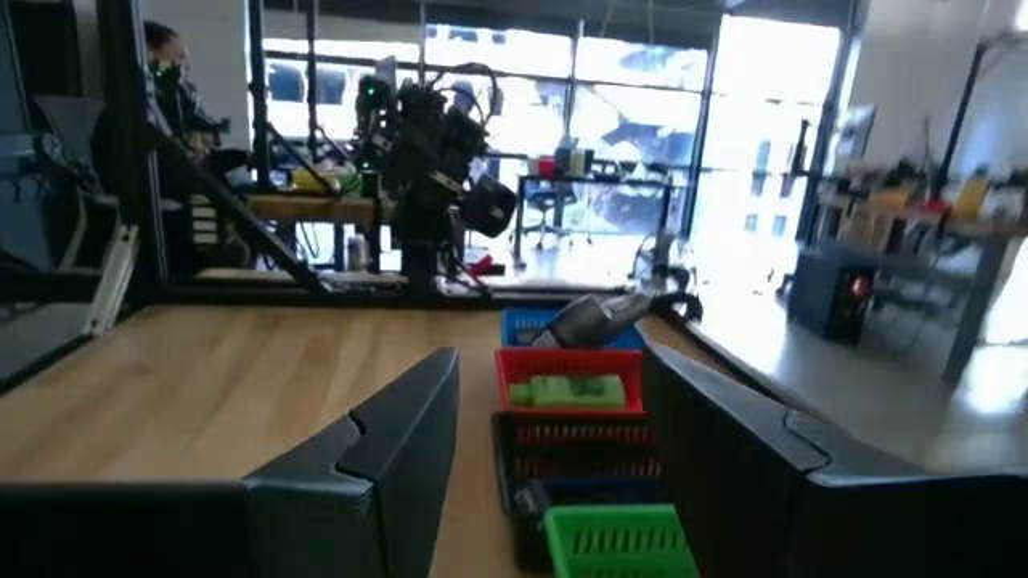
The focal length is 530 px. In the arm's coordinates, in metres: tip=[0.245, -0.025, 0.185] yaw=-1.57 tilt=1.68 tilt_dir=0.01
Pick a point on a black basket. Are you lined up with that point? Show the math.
Black basket: at (572, 458)
Going straight down, the gripper lands: below the image
Offset right in the image ≈ 0.044 m
Offset up in the image ≈ 0.254 m
Image right, in the arm's axes = (cos(yaw), sin(yaw)) = (cos(-1.57), sin(-1.57)) = (0.001, -1.000)
Image up, in the arm's axes = (-sin(yaw), cos(yaw)) = (1.000, 0.001)
Move = offset right * image right + offset up * image up = 0.044 * (0.001, -1.000) + 0.254 * (1.000, 0.001) = (0.254, -0.044) m
Goal = tip + move = (0.245, -0.025) + (0.254, -0.044) = (0.499, -0.069) m
Distance to move = sqrt(0.254^2 + (-0.044)^2) = 0.258 m
Lined up (within 0.02 m)? 0.258 >= 0.02, so no
